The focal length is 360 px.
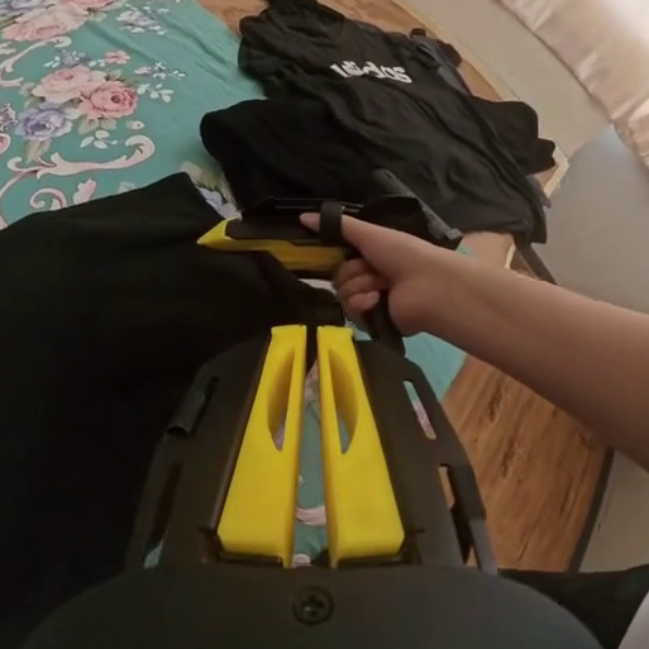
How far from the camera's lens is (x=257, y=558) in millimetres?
60

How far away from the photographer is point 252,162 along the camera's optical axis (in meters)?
0.345

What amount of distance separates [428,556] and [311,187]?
35.5 cm

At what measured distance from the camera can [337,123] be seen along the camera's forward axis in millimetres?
402

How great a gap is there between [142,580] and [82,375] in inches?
9.44

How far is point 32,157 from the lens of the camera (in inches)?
10.81

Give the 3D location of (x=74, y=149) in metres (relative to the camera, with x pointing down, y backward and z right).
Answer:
(-0.187, -0.297, -0.266)

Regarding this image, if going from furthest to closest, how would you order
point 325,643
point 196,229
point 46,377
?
point 196,229
point 46,377
point 325,643

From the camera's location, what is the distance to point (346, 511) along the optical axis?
0.067 metres

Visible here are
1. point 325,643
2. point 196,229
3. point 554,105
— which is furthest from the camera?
point 554,105

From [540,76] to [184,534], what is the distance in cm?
156.6

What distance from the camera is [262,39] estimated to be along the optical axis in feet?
1.574

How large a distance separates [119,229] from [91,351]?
0.108 m

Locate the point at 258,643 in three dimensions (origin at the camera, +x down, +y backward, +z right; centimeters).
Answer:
(4.8, -4.0, -1.0)

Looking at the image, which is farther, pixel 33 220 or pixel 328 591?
pixel 33 220

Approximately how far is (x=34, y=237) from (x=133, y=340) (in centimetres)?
13.5

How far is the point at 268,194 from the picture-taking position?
0.351m

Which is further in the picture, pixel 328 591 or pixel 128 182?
pixel 128 182

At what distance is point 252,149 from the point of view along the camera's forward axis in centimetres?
33.9

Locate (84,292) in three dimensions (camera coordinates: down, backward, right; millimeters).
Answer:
(-26, -248, -194)

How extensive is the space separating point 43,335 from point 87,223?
106mm

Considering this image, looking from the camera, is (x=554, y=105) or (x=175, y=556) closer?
(x=175, y=556)

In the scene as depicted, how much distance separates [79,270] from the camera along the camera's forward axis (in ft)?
0.825
